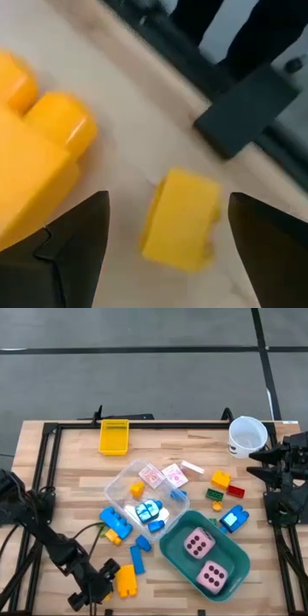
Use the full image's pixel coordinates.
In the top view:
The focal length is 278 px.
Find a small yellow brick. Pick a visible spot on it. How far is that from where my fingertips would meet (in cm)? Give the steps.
Where the fingertips would meet: pixel (173, 205), depth ≈ 11.0 cm
Small yellow brick: pixel (180, 218), depth ≈ 9.1 cm
Ahead = object depth − fingertip depth = 9.1 − 11.0 = -1.9 cm
Right of the fingertips ≈ 0.1 cm
Down from the fingertips ≈ 0.1 cm
Total distance = √(ahead² + right² + down²) = √((-1.9)² + 0.1² + 0.1²) = 1.9 cm
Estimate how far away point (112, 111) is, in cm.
13.8
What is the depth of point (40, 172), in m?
0.097
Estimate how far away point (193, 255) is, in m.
0.088
